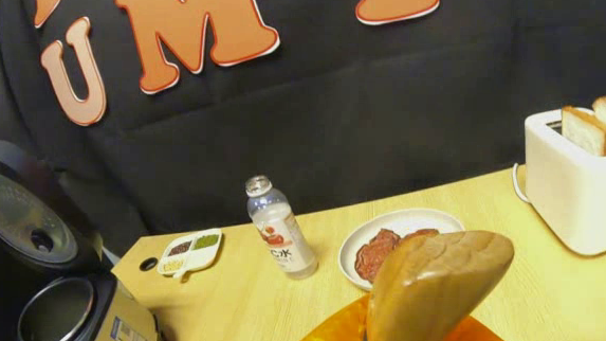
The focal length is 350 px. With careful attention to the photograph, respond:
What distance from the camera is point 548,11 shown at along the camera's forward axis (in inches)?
17.71

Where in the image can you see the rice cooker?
[80, 333]

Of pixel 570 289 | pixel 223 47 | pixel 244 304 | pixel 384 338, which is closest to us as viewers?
pixel 384 338

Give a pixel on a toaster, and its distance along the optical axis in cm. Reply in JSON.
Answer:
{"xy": [588, 190], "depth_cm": 27.4}

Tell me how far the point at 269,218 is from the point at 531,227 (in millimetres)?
398

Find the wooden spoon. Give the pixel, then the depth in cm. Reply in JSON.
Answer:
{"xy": [429, 295], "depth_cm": 7.4}

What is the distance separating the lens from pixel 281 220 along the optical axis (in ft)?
1.629

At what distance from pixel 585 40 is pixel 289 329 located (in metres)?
0.804

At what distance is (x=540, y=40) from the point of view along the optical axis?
48.3cm

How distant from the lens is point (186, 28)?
61.6cm

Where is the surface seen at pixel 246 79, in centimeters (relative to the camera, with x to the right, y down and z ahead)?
(-11.9, -19.9, 65.0)

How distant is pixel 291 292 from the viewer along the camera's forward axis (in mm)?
511

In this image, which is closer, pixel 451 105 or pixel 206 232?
pixel 451 105

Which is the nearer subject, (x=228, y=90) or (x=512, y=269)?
(x=512, y=269)

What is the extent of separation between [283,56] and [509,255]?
608 millimetres

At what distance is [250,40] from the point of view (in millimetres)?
606

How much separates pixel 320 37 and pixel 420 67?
0.197m

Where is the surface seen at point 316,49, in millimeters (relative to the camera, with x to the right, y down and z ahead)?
(17, -252, 592)

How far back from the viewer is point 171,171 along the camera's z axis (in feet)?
2.645

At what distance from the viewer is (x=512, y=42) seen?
19.75 inches
